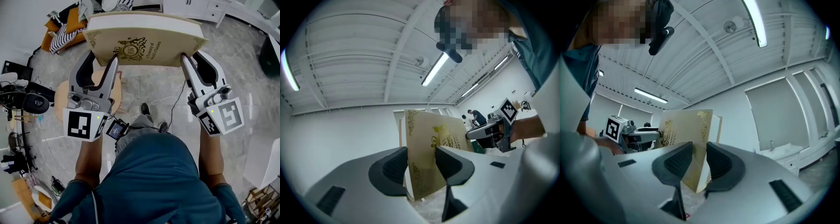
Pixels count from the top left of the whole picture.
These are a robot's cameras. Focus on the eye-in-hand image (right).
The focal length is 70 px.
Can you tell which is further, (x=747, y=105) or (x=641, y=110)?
(x=641, y=110)

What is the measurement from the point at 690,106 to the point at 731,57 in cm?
244.3

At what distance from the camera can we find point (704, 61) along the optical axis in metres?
1.370

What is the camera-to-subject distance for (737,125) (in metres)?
1.576

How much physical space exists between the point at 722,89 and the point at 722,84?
0.647ft

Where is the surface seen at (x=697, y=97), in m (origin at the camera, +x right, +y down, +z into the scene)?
(-0.137, -0.513, 2.683)

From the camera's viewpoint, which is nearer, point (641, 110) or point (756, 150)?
point (756, 150)

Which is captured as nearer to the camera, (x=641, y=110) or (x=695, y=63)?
(x=695, y=63)

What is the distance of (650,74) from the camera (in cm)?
148.0

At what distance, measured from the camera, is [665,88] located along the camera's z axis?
207.4 centimetres

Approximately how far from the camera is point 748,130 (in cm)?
136.8

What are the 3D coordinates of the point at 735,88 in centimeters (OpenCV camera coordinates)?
(113.5, -71.4, 193.0)

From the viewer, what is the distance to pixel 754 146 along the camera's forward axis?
115.3cm

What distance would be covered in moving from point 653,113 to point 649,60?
2929 millimetres

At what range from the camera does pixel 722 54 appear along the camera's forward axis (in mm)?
1188

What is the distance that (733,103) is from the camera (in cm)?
183.8

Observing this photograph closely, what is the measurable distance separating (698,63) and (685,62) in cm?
30.6
